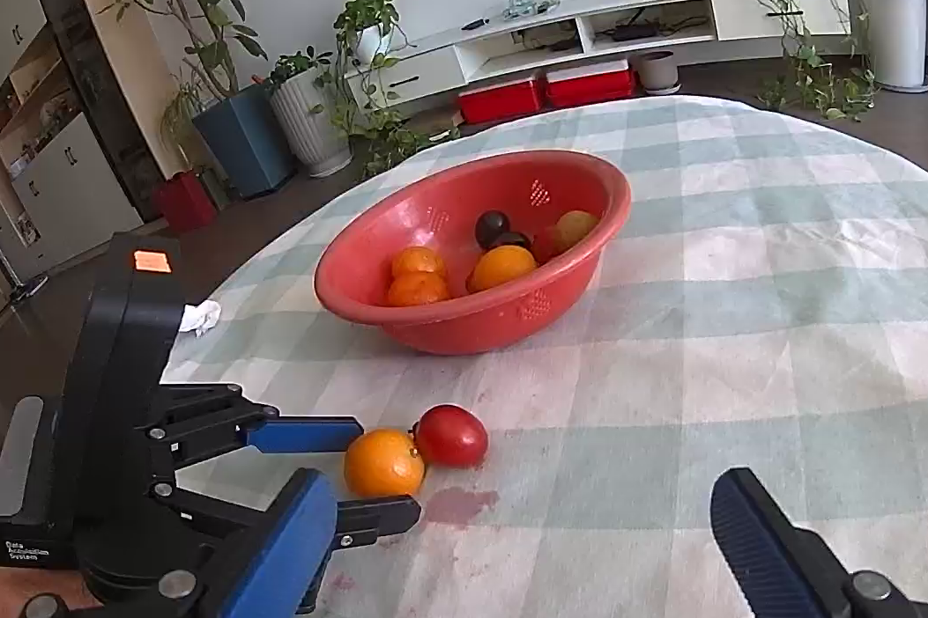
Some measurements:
Someone wants to drag the orange near (383, 462) to the bowl near (535, 187). Do they drag it right or left in the picture? right
From the camera's viewpoint, does the red tomato near (452, 438) sit closer or farther than the bowl near (535, 187)? closer
Is the red tomato near (452, 438) narrow enough to fit between gripper fingers opened all the way to 0.06m? Yes
Is the bowl near (535, 187) at a larger or smaller distance from the camera than the orange near (383, 462)? Say farther or closer. farther
In the picture, does the path from the bowl near (535, 187) to the orange near (383, 462) go down or up? down
In the frame, which way do you look from the red tomato near (452, 438) to find the bowl near (535, 187): down or up? up
